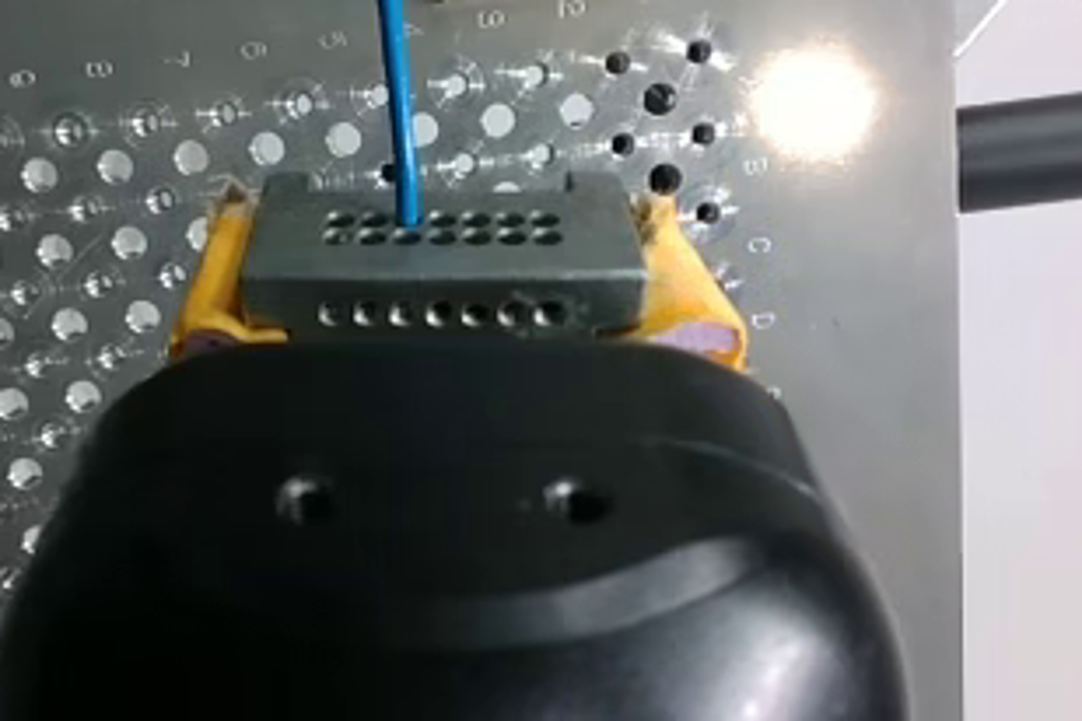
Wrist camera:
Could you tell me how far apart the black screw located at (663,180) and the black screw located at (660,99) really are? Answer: Estimated: 2.0 cm.
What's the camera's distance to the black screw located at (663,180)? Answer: The depth is 26.9 cm.
